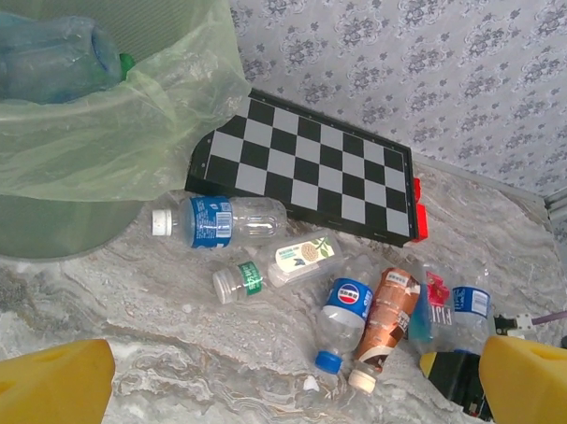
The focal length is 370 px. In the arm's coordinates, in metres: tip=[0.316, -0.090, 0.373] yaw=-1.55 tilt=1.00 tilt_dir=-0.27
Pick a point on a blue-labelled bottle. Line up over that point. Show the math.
Blue-labelled bottle: at (344, 313)
Where the gripper would land: (155, 400)
Offset right in the image: about 0.203 m
Offset up in the image: about 0.100 m
Image right, in the arm's axes = (cos(yaw), sin(yaw)) = (cos(-1.55), sin(-1.55)) = (0.021, -1.000)
Image up, in the arm's axes = (-sin(yaw), cos(yaw)) = (1.000, 0.021)
Move = offset right * image right + offset up * image up = 0.203 * (0.021, -1.000) + 0.100 * (1.000, 0.021) = (0.104, -0.201) m
Target = tip + move = (0.316, -0.090) + (0.104, -0.201) = (0.420, -0.291) m
Length of the move = sqrt(0.104^2 + (-0.201)^2) = 0.226 m
Lined up before moving (within 0.02 m)? 0.226 >= 0.02, so no
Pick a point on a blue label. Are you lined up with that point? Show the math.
Blue label: at (213, 219)
Where the gripper would land: (155, 400)
Offset right in the image: about 0.027 m
Offset up in the image: about 0.186 m
Image right, in the arm's axes = (cos(yaw), sin(yaw)) = (cos(-1.55), sin(-1.55)) = (0.021, -1.000)
Image up, in the arm's axes = (-sin(yaw), cos(yaw)) = (1.000, 0.021)
Move = offset right * image right + offset up * image up = 0.027 * (0.021, -1.000) + 0.186 * (1.000, 0.021) = (0.187, -0.023) m
Target = tip + move = (0.316, -0.090) + (0.187, -0.023) = (0.503, -0.113) m
Length of the move = sqrt(0.187^2 + (-0.023)^2) = 0.188 m
Lined up (within 0.02 m)? 0.188 >= 0.02, so no
